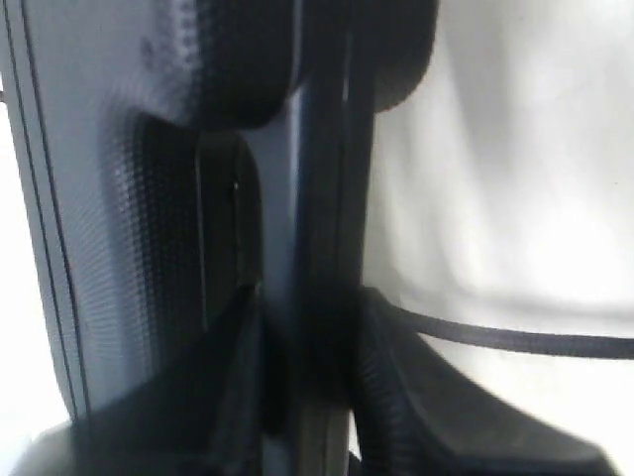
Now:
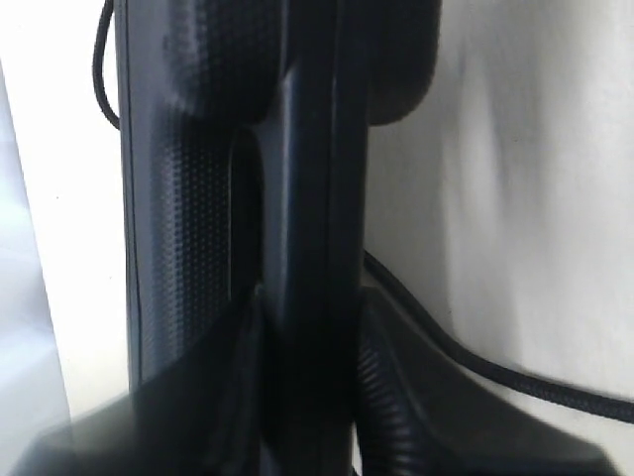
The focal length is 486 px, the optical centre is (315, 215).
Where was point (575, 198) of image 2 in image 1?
[450, 129]
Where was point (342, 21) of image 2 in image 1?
moved
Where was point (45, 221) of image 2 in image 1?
out of view
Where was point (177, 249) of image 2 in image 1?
moved
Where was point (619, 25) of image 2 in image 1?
out of view
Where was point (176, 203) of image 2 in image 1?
moved
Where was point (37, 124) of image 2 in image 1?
out of view
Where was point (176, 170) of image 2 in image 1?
moved
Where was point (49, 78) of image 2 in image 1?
out of view
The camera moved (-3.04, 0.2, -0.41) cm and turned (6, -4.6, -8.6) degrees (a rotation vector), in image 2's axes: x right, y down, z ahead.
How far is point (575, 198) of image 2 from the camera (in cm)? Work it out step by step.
Match in image 1: (450, 129)
Lens distortion: small
Corrected for the turn = (450, 129) rotated by (-6, 4.6, 8.6) degrees = (499, 203)
Shift in x = 499 − 575 = -76 px
Pixels from centre = 499 − 315 = 184 px
Depth = (focal length × move right − pixels from centre × move ahead) ÷ shift = (486 × (-3.04) − 184 × (-0.41)) ÷ (-76) = (-1477.44 − (-75.44)) ÷ (-76) = -1402 ÷ (-76) = 18.4 cm
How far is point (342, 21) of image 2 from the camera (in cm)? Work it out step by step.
Match in image 1: it moved, so can't triangulate
Depth ≈ 9.1 cm
